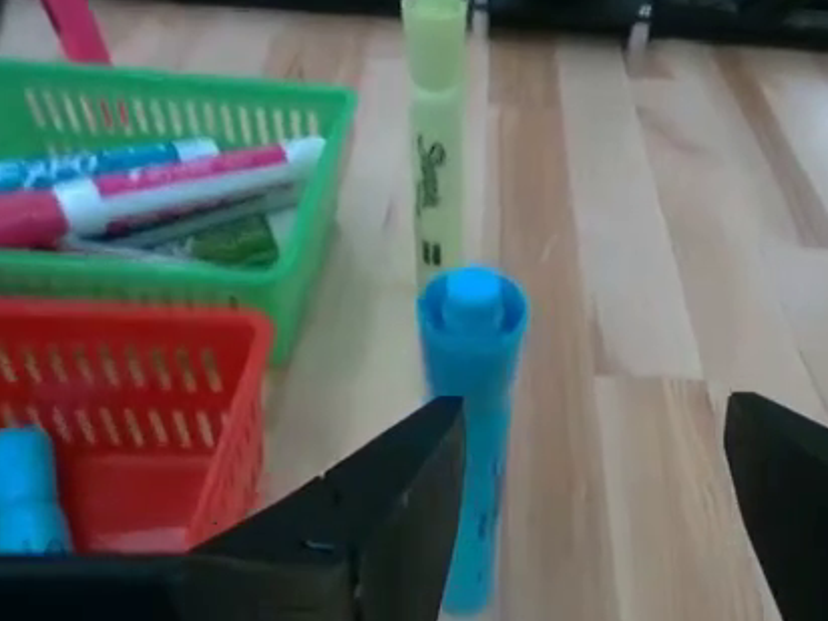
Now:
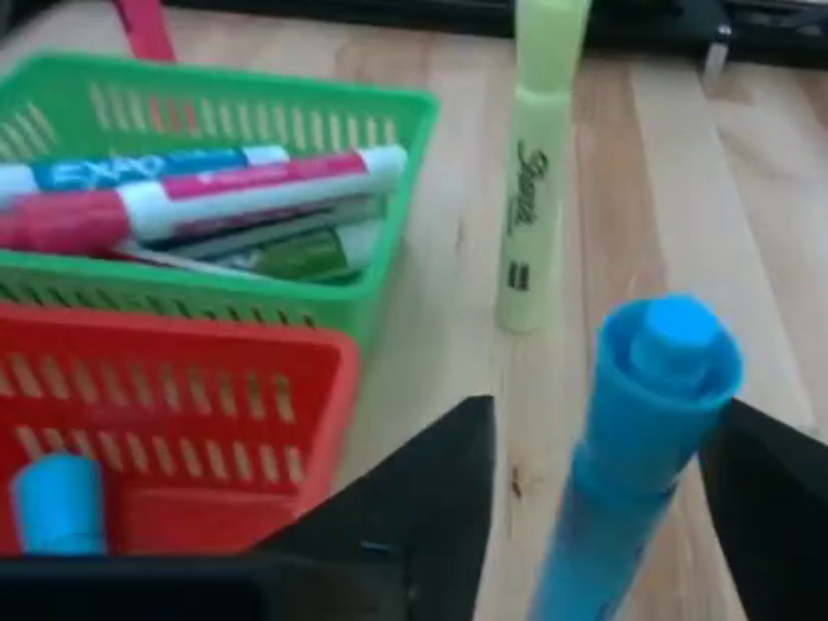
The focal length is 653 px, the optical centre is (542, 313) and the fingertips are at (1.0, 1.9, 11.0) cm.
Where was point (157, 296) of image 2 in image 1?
[95, 283]
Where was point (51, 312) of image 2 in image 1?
out of view
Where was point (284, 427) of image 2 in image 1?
[214, 395]
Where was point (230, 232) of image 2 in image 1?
[163, 222]
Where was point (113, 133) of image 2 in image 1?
[49, 132]
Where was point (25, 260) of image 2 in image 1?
out of view
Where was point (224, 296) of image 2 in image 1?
[155, 282]
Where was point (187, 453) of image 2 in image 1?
[129, 422]
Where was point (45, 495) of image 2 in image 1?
[1, 466]
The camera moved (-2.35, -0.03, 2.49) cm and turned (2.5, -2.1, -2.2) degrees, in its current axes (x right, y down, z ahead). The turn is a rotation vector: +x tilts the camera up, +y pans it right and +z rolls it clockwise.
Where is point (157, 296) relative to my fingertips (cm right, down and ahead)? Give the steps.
Same point in image 1: (95, 283)
Lens distortion: small, but there's too little parallax to triangulate reliably
Depth by eye ~ 16.5 cm
Right of the camera = (x - centre x) * depth / focal length = (157 - 542) * 16.5 / 653 = -9.7 cm
Down from the camera = (y - centre y) * depth / focal length = (296 - 313) * 16.5 / 653 = -0.4 cm
From the fingertips = (right, down, depth) - fingertips = (-9.7, -0.4, 16.5) - (1.0, 1.9, 11.0) = (-10.7, -2.3, 5.5) cm
Between the fingers? no
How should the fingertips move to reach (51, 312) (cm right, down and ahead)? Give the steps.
Same point in image 1: out of view, so can't triangulate
Depth by eye ~ 15.2 cm
Right of the camera ~ -11.6 cm
Down from the camera ~ 0.0 cm
From the fingertips = (right, down, depth) - fingertips = (-11.6, 0.0, 15.2) - (1.0, 1.9, 11.0) = (-12.6, -1.9, 4.2) cm
Between the fingers? no
